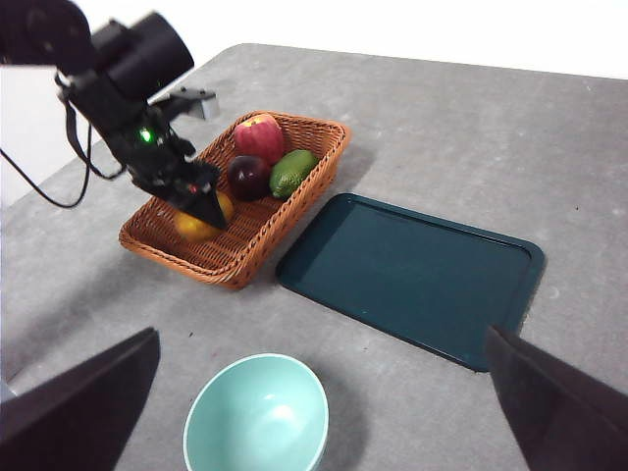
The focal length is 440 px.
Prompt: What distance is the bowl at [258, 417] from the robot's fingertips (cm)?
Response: roughly 32.1 cm

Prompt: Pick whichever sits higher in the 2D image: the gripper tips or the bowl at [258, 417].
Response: In the 2D image, the gripper tips appear higher than the bowl at [258, 417].

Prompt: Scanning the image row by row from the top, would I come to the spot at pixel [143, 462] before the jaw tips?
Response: No.

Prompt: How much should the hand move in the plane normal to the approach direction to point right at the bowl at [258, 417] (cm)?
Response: Go 5.9 cm to the left and 23.2 cm down.

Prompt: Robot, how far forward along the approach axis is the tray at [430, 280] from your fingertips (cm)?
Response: 32.1 cm more.

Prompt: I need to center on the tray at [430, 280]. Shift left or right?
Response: It's right for the tray at [430, 280].

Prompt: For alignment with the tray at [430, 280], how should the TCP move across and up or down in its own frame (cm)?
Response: To center the tray at [430, 280] on the tool axis, the gripper moves 11.6 cm to the right and 14.6 cm down.

